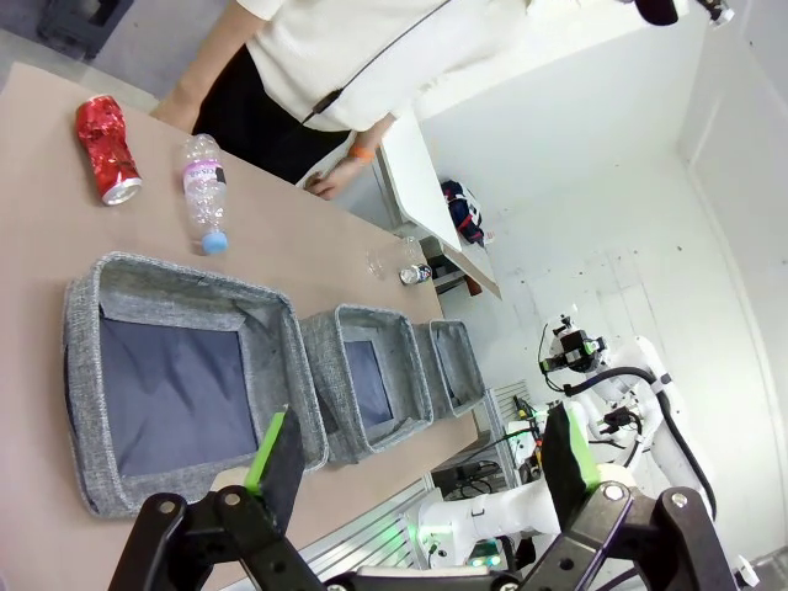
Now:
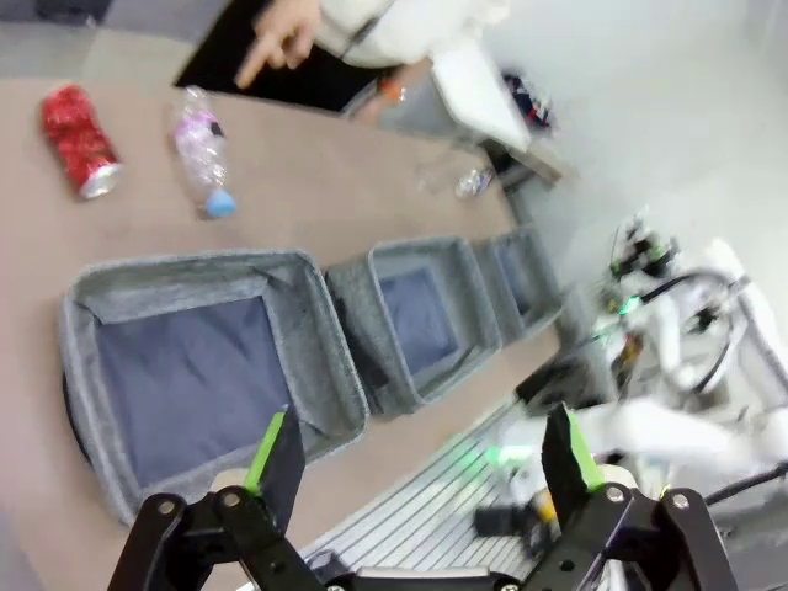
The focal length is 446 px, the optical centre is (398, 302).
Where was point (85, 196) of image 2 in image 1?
[105, 201]
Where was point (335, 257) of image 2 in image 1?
[298, 315]
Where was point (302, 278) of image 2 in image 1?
[277, 321]
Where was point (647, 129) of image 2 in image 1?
[570, 248]
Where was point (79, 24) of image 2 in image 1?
[73, 57]
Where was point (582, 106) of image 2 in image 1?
[511, 223]
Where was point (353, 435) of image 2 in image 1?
[313, 464]
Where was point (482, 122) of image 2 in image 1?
[423, 224]
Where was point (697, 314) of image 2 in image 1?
[609, 417]
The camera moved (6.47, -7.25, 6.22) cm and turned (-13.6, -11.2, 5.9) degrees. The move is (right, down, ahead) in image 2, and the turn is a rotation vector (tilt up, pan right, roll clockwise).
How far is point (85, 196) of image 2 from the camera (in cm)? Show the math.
In image 1: (105, 201)
Lens distortion: too large to triangulate
Depth by eye ≈ 36.9 cm
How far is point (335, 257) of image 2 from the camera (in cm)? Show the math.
In image 1: (298, 315)
Lens distortion: small
Corrected for the turn = (298, 315) rotated by (13.6, 11.2, -5.9) degrees = (382, 214)
Disparity in x = 382 - 335 = 47 px
Pixels from centre = 382 - 398 = -16 px
Depth = (focal length * move right - pixels from centre * move ahead) / disparity = (446 * 6.47 - (-16) * 6.22) / 47 = (2885.62 - (-99.52)) / 47 = 2985.14 / 47 = 63.5 cm
